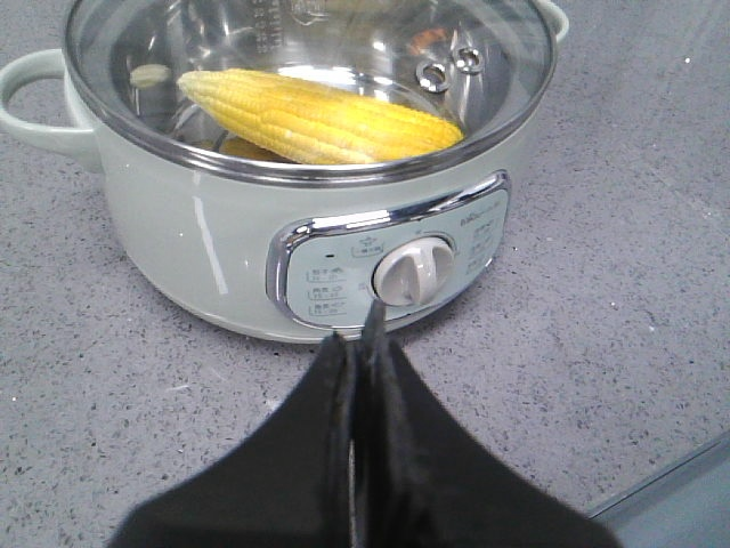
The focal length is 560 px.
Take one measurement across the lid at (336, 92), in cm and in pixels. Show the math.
True span ≈ 19.8 cm
Edges: (79, 92), (542, 92)
Apparent span = 542 - 79 = 463 px
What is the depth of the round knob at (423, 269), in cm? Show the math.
True span ≈ 3.8 cm
Edges: (376, 293), (453, 255)
Apparent span = √((453 - 376)² + (293 - 255)²) = 86 px
Depth = focal length · true span / apparent span = 560 · 3.8 / 86 = 24.7 cm
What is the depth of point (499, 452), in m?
0.280
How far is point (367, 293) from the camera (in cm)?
25.2
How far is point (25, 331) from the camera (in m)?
0.312
